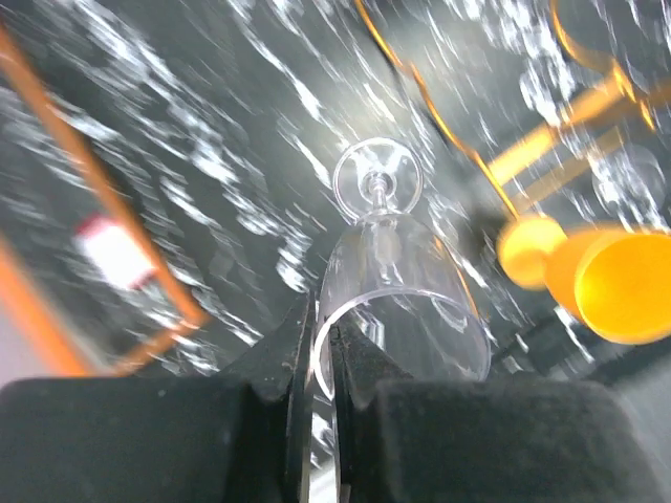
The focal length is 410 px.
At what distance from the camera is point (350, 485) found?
0.061 meters

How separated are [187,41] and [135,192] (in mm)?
170

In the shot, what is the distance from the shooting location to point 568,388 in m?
0.034

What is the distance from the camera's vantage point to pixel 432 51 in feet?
1.375

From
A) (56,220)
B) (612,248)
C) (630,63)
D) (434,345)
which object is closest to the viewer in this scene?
(434,345)

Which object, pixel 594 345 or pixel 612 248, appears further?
pixel 594 345

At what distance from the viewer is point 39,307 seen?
1.551ft

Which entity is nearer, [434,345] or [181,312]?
[434,345]

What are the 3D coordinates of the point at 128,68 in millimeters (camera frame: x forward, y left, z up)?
(433, 212, 197)

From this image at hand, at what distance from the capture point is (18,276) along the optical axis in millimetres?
471

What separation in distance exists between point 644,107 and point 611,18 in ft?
0.313

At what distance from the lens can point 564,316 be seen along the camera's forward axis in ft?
1.506

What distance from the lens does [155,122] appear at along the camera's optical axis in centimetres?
44.1

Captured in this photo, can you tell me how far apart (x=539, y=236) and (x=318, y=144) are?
0.848 feet

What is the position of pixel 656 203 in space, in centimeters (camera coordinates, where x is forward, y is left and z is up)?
(43.4, -35.2, 5.4)

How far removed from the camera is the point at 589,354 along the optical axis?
1.523 ft
